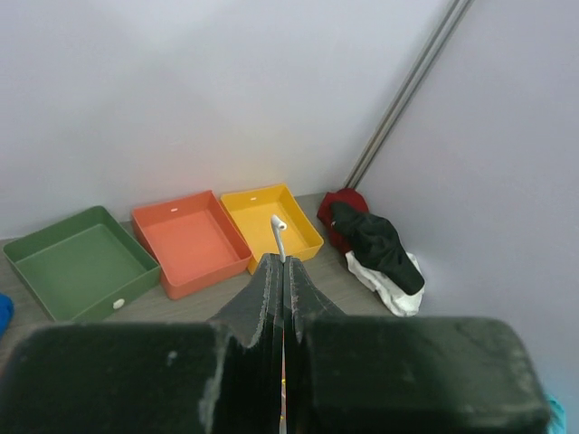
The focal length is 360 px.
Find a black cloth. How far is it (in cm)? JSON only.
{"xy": [373, 237], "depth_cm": 77.0}
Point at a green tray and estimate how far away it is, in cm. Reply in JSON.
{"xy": [81, 266], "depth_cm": 67.6}
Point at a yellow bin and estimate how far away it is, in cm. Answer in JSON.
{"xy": [250, 208], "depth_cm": 90.9}
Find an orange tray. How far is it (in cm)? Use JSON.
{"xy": [200, 249], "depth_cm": 78.8}
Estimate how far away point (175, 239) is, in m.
0.783
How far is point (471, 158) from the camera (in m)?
0.729
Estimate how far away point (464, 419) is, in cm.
2.9
